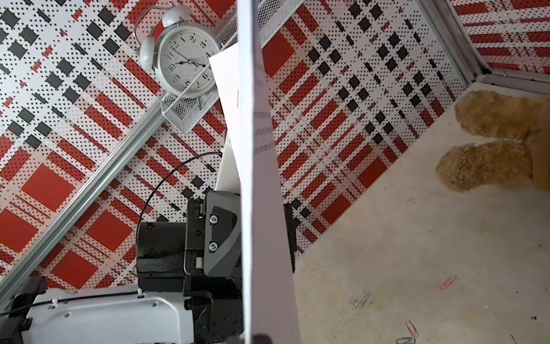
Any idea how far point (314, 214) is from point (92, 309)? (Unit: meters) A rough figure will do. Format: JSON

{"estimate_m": 0.54}

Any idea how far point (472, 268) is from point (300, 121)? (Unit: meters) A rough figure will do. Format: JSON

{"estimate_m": 0.39}

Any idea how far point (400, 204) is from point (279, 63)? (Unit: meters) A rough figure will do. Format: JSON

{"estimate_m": 0.34}

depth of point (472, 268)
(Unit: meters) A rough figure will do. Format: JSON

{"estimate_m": 0.52}

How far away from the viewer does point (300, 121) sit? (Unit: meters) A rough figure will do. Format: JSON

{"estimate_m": 0.73}

